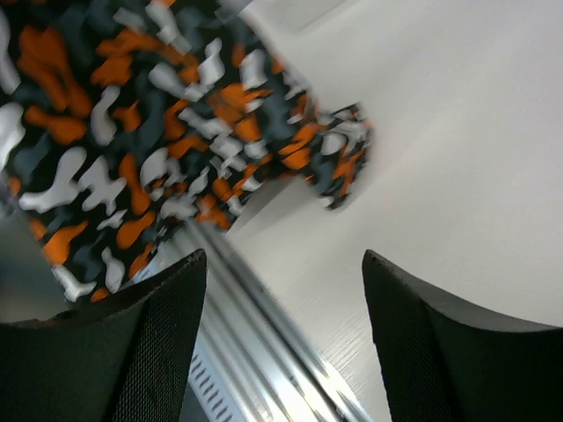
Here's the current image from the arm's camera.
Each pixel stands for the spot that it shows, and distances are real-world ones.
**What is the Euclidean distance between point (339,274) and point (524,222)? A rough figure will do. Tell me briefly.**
Close to 0.22 meters.

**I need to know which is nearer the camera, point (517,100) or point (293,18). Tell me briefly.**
point (517,100)

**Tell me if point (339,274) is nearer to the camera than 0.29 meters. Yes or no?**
No.

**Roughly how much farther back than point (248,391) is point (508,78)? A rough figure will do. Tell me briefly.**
Just about 0.07 meters.

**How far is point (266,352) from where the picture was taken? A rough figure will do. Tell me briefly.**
Around 0.42 meters.

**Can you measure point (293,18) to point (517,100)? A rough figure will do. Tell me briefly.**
0.42 meters or so.

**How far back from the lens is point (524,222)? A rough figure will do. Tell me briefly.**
Looks like 0.38 meters.

